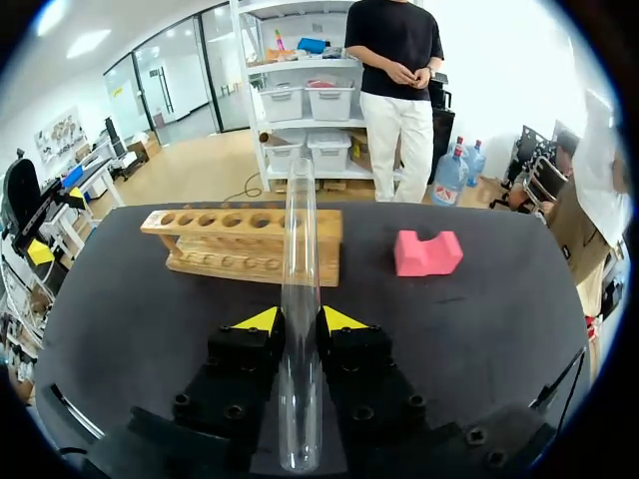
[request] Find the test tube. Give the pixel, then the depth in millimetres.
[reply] (298, 298), 105 millimeters
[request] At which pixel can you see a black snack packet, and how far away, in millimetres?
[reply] No black snack packet in view, so I can't say.
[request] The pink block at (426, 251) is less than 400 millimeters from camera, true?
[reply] yes
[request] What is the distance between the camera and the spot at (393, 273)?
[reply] I'd estimate 239 millimeters.
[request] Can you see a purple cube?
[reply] no
